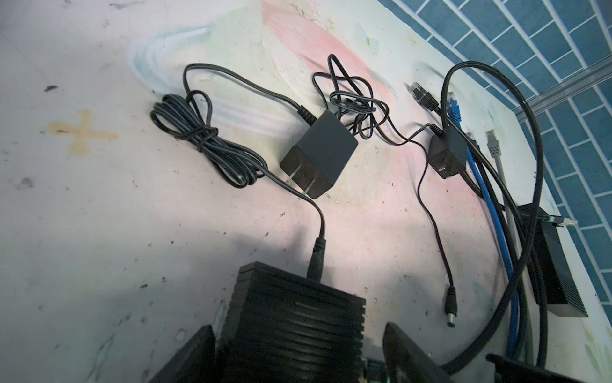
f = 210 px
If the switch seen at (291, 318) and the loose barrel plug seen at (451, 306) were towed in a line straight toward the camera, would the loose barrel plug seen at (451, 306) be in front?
no
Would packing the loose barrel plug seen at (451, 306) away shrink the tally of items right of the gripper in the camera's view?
yes
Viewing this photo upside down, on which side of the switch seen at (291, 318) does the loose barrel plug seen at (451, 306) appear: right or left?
left
